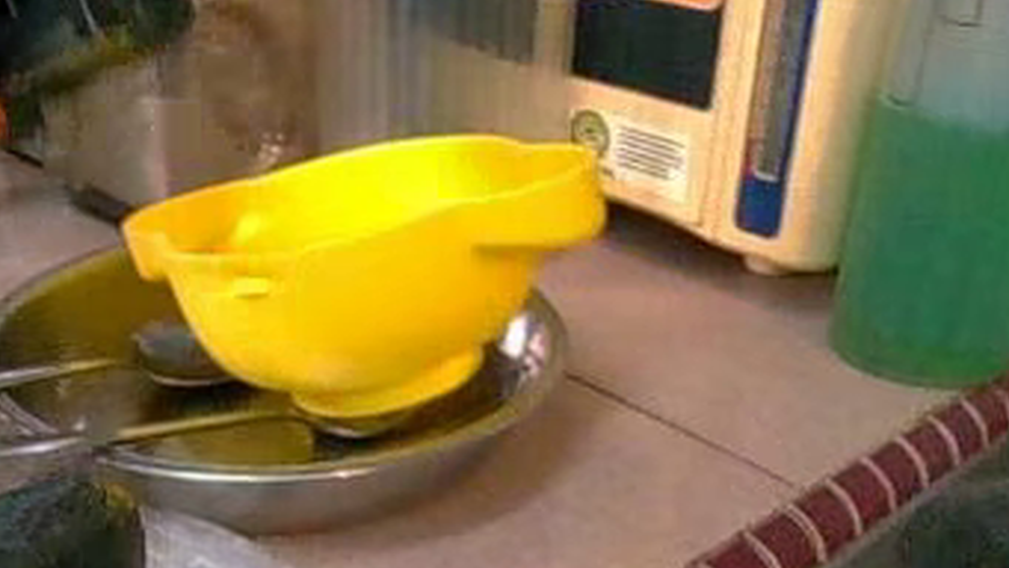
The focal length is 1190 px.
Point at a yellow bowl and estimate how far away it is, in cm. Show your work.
Pixel: (350, 282)
Endpoints: (195, 328), (601, 221)
Size in pixels = √((601 - 195)² + (328 - 221)²) = 420 px
Actual size ≈ 10.7 cm
Depth = focal length × actual size / size in pixels = 1190 × 10.7 / 420 = 30.3 cm
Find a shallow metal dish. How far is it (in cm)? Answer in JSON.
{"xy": [264, 480], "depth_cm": 27.0}
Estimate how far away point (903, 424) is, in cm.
35.5
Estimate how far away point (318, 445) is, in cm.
32.1
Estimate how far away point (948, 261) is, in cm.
35.1
